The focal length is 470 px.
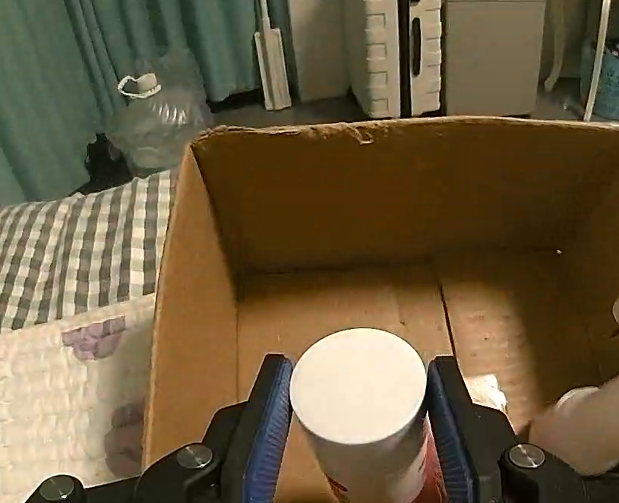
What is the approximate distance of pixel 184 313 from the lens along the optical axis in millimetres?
164

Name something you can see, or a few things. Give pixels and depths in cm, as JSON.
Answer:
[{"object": "upright white bottle", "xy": [361, 415], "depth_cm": 10.6}, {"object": "open cardboard box", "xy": [376, 187], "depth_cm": 21.5}]

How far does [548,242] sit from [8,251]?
405 millimetres

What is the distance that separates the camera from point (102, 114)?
190.9 cm

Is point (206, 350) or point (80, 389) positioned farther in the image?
point (80, 389)

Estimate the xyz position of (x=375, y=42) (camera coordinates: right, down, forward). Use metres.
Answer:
(0.210, -0.700, 1.447)

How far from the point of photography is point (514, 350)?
23.9 centimetres

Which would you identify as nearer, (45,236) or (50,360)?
(50,360)

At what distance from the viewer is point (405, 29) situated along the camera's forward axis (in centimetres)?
141.5

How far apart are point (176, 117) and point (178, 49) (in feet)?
2.162

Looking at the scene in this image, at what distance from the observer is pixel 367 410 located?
107 mm

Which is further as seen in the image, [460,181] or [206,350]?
[460,181]

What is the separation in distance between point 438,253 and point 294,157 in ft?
0.384

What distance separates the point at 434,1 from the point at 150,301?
4.815 ft

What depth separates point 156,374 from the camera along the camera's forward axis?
0.131 metres

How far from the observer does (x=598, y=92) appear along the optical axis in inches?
62.34

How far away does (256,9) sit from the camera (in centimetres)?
177.6

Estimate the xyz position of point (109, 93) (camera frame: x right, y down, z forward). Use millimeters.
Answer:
(-911, -701, 1883)
